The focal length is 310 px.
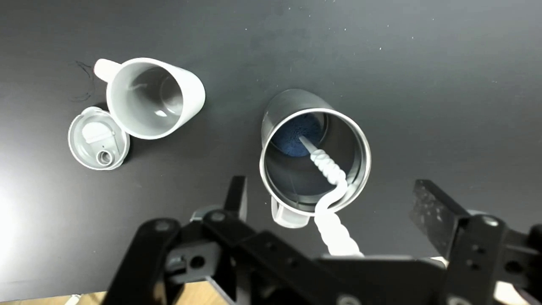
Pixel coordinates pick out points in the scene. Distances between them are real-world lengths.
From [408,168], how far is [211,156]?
0.302 m

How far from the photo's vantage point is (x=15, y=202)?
49.3 cm

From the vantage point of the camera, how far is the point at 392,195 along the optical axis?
0.488 meters

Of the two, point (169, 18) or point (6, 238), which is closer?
point (169, 18)

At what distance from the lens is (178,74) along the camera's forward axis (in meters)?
0.336

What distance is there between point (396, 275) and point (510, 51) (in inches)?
19.23

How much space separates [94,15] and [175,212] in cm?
30.5

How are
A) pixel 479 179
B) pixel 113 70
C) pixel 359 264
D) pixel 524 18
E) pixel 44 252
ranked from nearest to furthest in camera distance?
pixel 359 264
pixel 113 70
pixel 524 18
pixel 479 179
pixel 44 252

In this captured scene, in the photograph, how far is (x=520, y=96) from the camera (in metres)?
0.449

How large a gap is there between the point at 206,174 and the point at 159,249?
0.391 metres

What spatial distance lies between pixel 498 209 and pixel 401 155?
18.4cm

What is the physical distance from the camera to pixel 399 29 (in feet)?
1.403

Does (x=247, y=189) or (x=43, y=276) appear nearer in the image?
(x=247, y=189)

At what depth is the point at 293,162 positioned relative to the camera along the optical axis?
441mm

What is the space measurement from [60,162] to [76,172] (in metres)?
0.027

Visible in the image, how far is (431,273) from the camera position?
91mm

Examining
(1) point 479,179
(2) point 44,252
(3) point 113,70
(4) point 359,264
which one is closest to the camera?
(4) point 359,264

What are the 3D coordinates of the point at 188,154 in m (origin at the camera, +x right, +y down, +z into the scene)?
(-0.129, 0.001, 0.473)

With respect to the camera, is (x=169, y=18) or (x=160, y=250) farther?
(x=169, y=18)

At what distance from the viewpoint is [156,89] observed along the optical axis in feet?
1.418

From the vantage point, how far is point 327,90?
44.8 cm

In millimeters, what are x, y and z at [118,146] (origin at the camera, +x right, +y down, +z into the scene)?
(-227, -11, 459)

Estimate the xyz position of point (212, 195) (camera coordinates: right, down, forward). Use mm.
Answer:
(-94, 65, 490)
